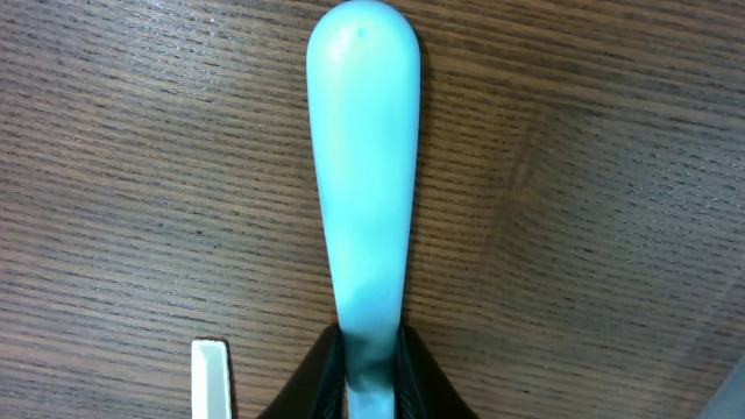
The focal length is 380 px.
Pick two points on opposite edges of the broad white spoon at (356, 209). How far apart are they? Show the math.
True size ≈ 2.0 cm
Edges: (321, 209), (411, 209)
Size in pixels = 411 − 321 = 90 px
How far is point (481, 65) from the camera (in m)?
0.08
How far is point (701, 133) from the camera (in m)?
0.08
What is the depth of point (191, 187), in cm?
8.6
